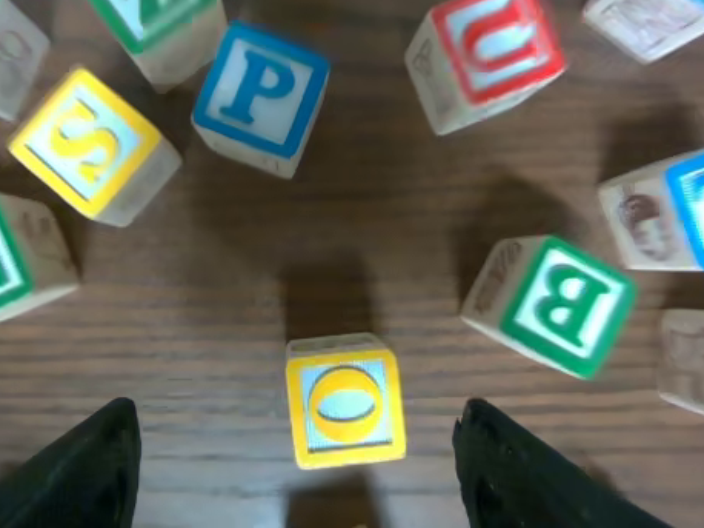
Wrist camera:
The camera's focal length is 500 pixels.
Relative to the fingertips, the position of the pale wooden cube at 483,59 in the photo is higher.
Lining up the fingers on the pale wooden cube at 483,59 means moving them 5.1 cm to the right and 6.0 cm up.
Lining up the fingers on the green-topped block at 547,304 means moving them 6.8 cm to the right and 0.2 cm up.
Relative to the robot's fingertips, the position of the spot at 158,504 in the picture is lower.
